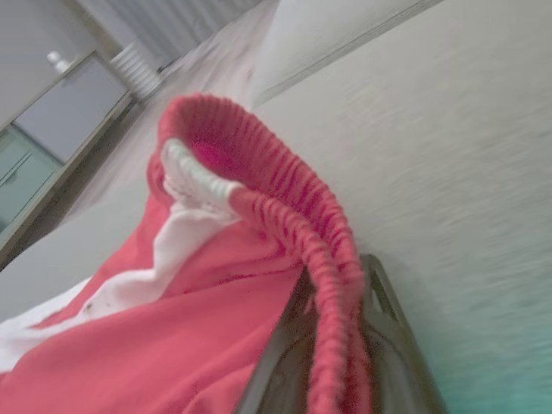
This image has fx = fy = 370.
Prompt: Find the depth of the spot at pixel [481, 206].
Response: 11 cm

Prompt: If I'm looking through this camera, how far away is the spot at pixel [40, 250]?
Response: 46 cm

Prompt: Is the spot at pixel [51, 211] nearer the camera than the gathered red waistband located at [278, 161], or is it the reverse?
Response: The gathered red waistband located at [278, 161]

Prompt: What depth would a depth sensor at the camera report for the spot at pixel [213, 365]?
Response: 12 cm

